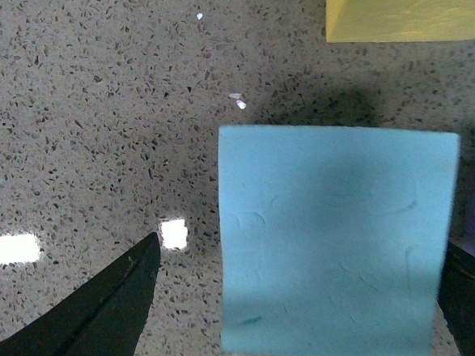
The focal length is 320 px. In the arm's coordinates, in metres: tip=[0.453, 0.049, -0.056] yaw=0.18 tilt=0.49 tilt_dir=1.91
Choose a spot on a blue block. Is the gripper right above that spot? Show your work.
Blue block: pixel (336, 238)
Where the gripper would land: (284, 241)
Error right in the picture ≈ 0.012 m
Error up in the picture ≈ 0.008 m
Picture right, in the arm's axes = (cos(yaw), sin(yaw)) = (cos(0.18), sin(0.18)) = (0.984, 0.179)
Picture up, in the arm's axes = (-sin(yaw), cos(yaw)) = (-0.179, 0.984)
Move = error right × picture right + error up × picture up = 0.012 × (0.984, 0.179) + 0.008 × (-0.179, 0.984) = (0.010, 0.010) m
Target = tip + move = (0.453, 0.049) + (0.010, 0.010) = (0.463, 0.059) m
Distance to move = √(0.010² + 0.010²) = 0.014 m
Lined up (within 0.02 m)? 0.014 < 0.02, so yes
